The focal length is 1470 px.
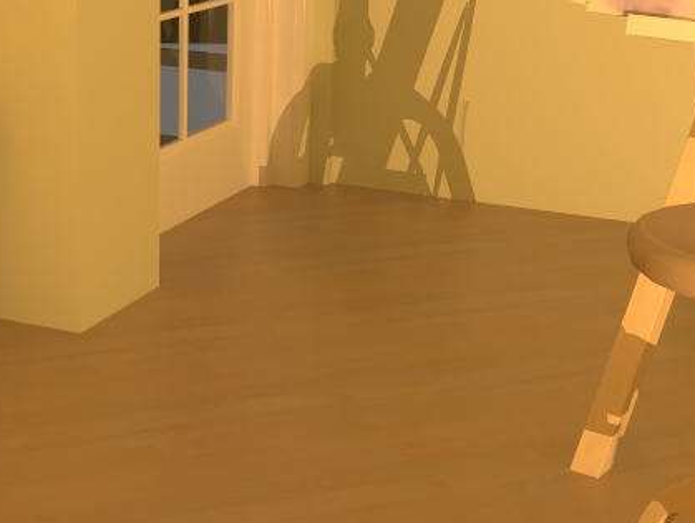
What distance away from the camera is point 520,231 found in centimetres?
380

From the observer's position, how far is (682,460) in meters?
2.49

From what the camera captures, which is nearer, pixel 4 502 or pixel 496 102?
pixel 4 502

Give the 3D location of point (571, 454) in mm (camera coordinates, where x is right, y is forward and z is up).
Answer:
(377, 2496, -325)

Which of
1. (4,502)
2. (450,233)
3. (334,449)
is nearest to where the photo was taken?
(4,502)

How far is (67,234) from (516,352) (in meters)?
0.92

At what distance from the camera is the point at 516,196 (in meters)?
4.03

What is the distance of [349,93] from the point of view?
13.5 feet

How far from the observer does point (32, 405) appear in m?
2.59

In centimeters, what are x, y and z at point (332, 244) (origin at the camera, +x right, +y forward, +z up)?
(-4, 361, 4)

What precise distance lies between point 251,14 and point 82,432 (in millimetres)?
1779

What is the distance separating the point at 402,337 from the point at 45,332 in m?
0.72

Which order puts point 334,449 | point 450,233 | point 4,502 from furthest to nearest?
point 450,233 > point 334,449 > point 4,502

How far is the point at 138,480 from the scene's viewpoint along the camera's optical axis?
7.62 feet

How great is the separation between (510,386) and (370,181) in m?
1.48

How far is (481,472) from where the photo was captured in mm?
2411

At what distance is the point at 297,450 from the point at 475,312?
0.82 metres

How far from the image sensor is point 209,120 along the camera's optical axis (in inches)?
152

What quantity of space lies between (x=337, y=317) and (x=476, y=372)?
391 mm

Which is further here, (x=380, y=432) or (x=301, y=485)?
(x=380, y=432)

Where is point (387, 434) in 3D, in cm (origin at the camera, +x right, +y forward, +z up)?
(7, 254, -30)

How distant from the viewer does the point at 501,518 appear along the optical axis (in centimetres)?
226
